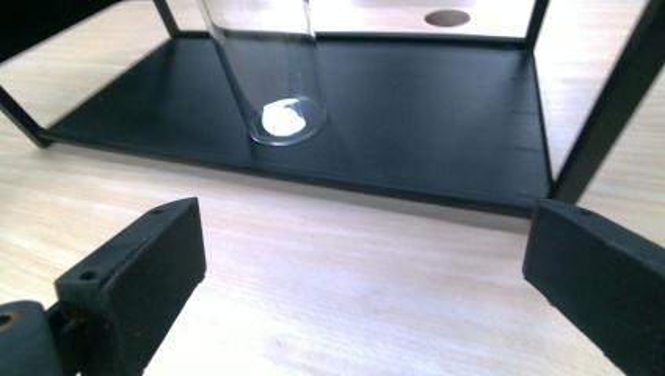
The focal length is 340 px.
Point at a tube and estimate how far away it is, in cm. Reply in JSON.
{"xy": [270, 71], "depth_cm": 20.4}
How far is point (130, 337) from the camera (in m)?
0.062
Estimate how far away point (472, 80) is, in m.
0.271
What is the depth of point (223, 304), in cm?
17.7
